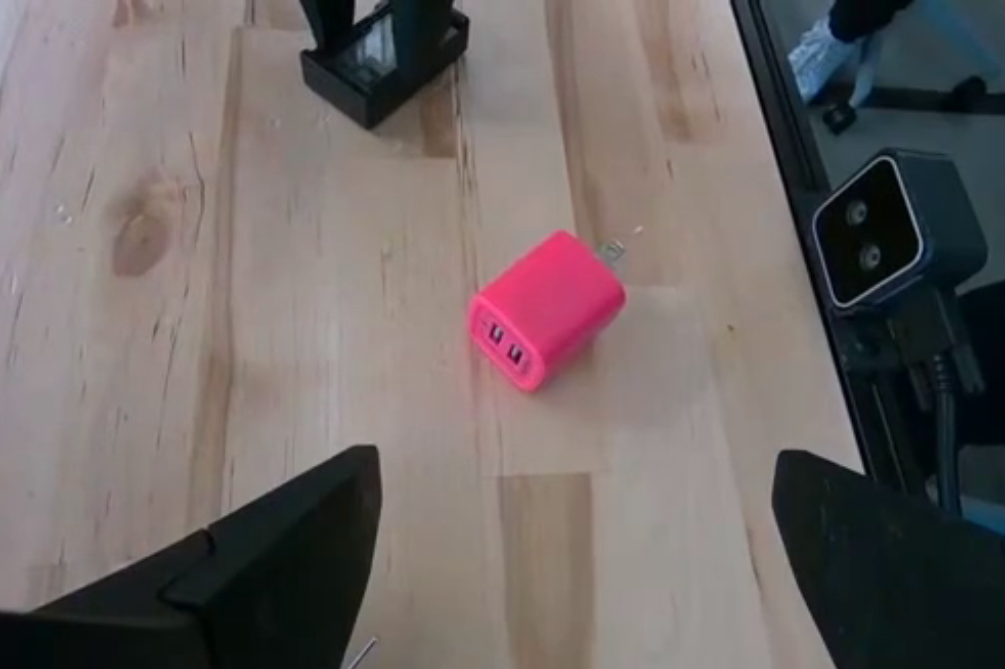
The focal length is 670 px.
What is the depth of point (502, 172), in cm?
26.0
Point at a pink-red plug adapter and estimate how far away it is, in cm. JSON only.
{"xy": [537, 316], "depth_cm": 20.3}
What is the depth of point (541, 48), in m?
0.288
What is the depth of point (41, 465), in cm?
19.5
